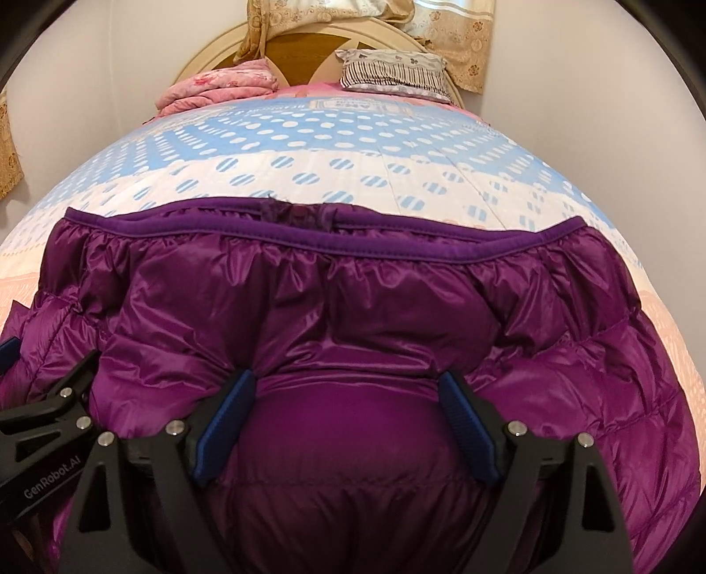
[INFO] nearest to cam (the spot at pixel 422,452|the spot at pixel 163,246): the spot at pixel 422,452
[INFO] the spot at pixel 288,495 to the spot at pixel 169,427 straight line: 4.1 cm
[INFO] the spot at pixel 460,168 observed depth: 32.7 cm
[INFO] lens-to-spot at pixel 169,427 distance: 6.2 cm
[INFO] foreground pick, the spot at pixel 288,495 vs the spot at pixel 294,97: the spot at pixel 288,495
[INFO] the spot at pixel 460,168 / the spot at pixel 422,452 distance: 37.5 cm
